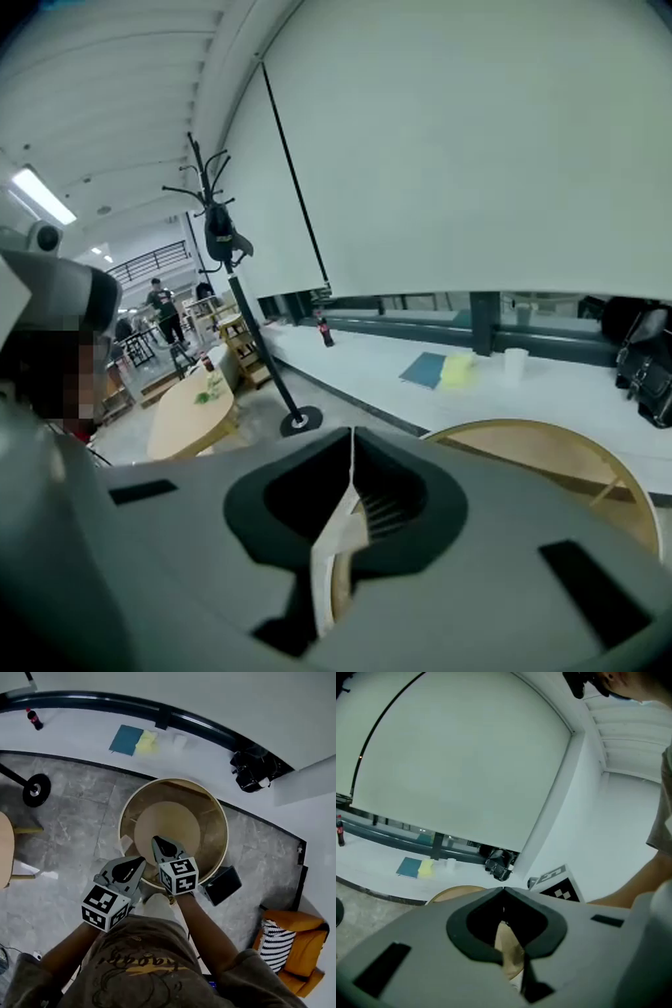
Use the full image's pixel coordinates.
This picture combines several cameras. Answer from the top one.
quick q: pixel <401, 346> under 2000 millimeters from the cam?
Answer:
Yes
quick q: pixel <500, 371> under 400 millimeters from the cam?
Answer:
No
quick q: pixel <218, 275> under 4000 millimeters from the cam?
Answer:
Yes
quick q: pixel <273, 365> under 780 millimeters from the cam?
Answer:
No
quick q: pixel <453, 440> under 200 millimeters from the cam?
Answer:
No
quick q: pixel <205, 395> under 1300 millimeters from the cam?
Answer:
Yes
